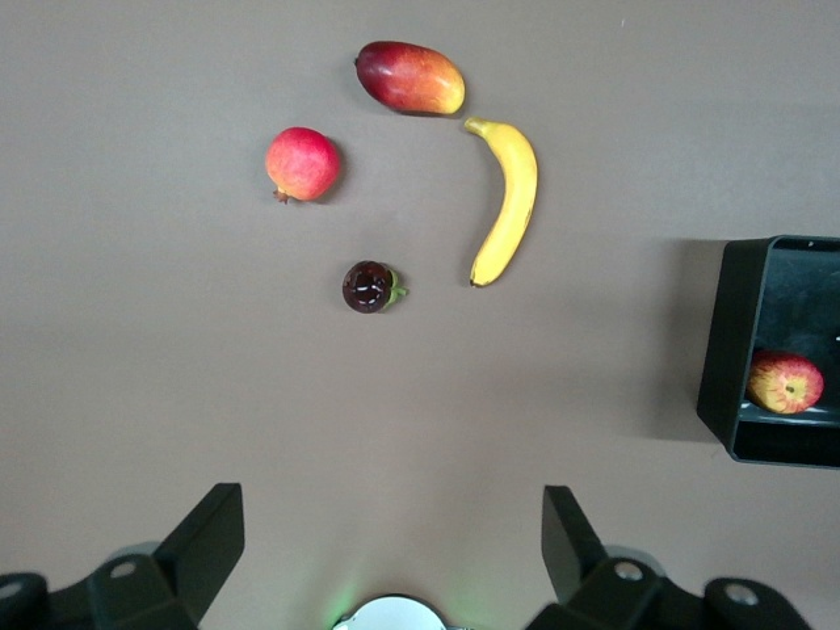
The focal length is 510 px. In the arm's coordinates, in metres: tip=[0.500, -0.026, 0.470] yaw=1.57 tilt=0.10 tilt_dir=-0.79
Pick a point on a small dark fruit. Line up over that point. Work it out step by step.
Small dark fruit: pixel (368, 288)
Spot straight below the gripper: (442, 310)
Gap right in the picture ≈ -0.083 m
Gap up in the picture ≈ 0.033 m
Picture right, in the arm's axes = (cos(yaw), sin(yaw)) = (cos(1.57), sin(1.57)) = (0.001, 1.000)
Picture up, in the arm's axes = (-sin(yaw), cos(yaw)) = (-1.000, 0.001)
Move = gap right · picture right + gap up · picture up = -0.083 · (0.001, 1.000) + 0.033 · (-1.000, 0.001) = (-0.033, -0.083) m
Goal = tip + move = (0.500, -0.026) + (-0.033, -0.083) = (0.467, -0.109) m
Length of the move = √((-0.033)² + (-0.083)²) = 0.089 m
Already lined up (within 0.02 m)? 0.089 ≥ 0.02, so no
